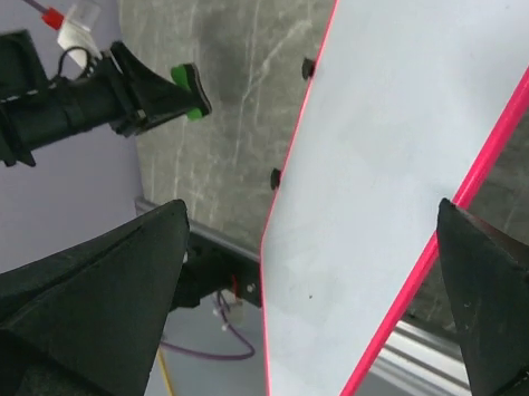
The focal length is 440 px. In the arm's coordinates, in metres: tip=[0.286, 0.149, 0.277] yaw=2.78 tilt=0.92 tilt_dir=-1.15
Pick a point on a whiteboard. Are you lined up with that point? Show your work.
Whiteboard: pixel (406, 147)
Where the gripper would land if it went straight down: (434, 160)
Error right in the picture ≈ -0.026 m
Error up in the picture ≈ -0.001 m
Picture right, in the arm's axes = (cos(yaw), sin(yaw)) = (cos(2.78), sin(2.78)) = (-0.935, 0.354)
Picture up, in the arm's axes = (-sin(yaw), cos(yaw)) = (-0.354, -0.935)
Move = error right × picture right + error up × picture up = -0.026 × (-0.935, 0.354) + (-0.001) × (-0.354, -0.935) = (0.025, -0.008) m
Goal = tip + move = (0.286, 0.149) + (0.025, -0.008) = (0.311, 0.141) m
Length of the move = √(0.025² + (-0.008)²) = 0.026 m
Lined up (within 0.02 m)? 0.026 ≥ 0.02, so no
